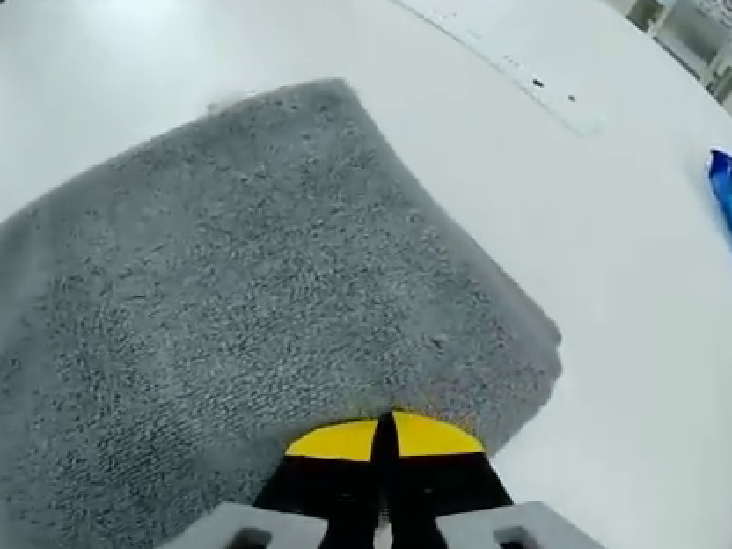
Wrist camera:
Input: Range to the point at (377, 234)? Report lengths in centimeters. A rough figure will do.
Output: Roughly 14 cm from the viewpoint.
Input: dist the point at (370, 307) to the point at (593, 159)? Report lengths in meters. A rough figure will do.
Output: It's about 0.20 m.
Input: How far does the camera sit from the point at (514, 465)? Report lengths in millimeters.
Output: Its depth is about 126 mm.
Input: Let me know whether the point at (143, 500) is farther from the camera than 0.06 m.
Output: yes
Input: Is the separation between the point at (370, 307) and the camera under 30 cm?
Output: yes
